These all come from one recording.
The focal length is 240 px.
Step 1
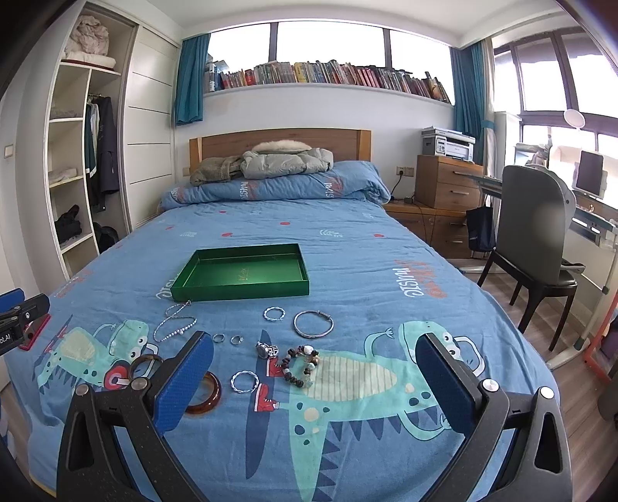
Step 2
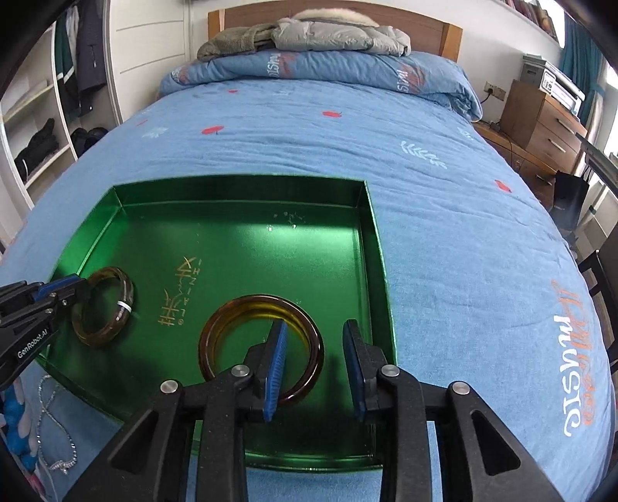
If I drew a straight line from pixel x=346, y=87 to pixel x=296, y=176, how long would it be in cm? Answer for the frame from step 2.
77.2

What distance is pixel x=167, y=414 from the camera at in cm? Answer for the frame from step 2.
5.2

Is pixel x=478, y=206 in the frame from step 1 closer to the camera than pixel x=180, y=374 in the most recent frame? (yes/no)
no

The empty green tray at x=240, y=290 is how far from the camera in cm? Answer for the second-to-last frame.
46.3

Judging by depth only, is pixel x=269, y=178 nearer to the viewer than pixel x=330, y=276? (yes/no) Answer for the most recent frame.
no

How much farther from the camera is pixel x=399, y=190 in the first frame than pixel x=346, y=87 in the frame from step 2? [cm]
130.3

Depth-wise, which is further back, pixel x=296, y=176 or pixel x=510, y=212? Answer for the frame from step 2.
pixel x=510, y=212

